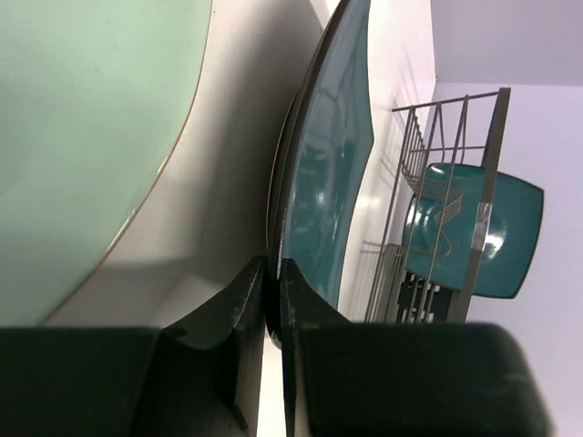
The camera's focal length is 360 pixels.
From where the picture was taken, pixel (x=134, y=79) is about 10.6 cm away.
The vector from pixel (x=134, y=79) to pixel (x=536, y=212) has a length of 54.6 cm.
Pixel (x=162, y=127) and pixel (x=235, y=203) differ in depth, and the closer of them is pixel (x=162, y=127).
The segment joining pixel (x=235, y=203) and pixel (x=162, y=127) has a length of 5.6 cm.
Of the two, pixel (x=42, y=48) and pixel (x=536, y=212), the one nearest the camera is pixel (x=42, y=48).
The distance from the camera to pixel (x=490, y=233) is 49.5 cm.
